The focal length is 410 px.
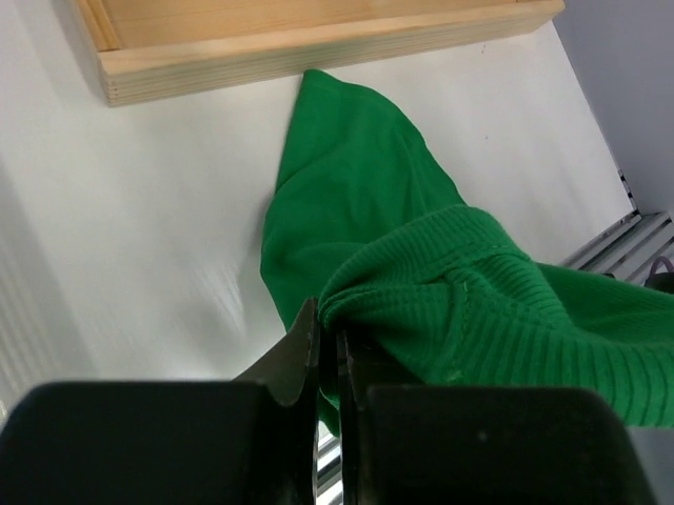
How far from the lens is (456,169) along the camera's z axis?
1.568 ft

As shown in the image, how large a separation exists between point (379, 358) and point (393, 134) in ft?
1.27

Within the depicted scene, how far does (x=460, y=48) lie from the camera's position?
514 mm

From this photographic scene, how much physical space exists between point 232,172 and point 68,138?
0.405 ft

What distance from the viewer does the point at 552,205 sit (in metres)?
0.55

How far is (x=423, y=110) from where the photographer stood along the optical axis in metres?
0.47

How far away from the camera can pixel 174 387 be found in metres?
0.04

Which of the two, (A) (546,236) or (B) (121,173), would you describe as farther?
(A) (546,236)

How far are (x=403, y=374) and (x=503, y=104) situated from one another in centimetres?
54.4

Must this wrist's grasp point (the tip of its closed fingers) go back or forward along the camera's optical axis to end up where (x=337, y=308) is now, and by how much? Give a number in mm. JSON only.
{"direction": "back", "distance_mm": 38}

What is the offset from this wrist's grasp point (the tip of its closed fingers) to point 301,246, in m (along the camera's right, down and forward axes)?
(-0.030, -0.028, 0.213)

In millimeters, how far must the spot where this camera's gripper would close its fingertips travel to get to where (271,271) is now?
206

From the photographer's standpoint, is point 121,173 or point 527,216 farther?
point 527,216

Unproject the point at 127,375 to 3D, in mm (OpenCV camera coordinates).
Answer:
(-156, 88, 301)

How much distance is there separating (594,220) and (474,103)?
252mm

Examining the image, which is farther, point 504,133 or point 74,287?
point 504,133

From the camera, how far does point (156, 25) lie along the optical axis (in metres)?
0.35

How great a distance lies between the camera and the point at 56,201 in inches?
11.73

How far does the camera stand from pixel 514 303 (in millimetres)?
99

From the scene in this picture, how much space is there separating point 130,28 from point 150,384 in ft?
1.29

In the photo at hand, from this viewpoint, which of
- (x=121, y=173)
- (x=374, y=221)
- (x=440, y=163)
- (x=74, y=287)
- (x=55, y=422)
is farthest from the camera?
(x=440, y=163)

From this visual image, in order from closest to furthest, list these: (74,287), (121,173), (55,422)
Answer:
(55,422) < (74,287) < (121,173)

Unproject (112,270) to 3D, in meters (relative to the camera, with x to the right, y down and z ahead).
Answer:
(-0.171, 0.011, 0.307)

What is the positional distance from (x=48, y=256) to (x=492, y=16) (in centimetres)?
51.5

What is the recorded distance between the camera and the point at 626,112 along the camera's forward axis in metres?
0.65

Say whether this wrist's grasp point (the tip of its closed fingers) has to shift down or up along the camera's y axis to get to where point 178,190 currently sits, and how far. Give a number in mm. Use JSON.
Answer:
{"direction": "up", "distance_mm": 73}

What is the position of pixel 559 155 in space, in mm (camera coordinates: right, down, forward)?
(309, -142, 570)
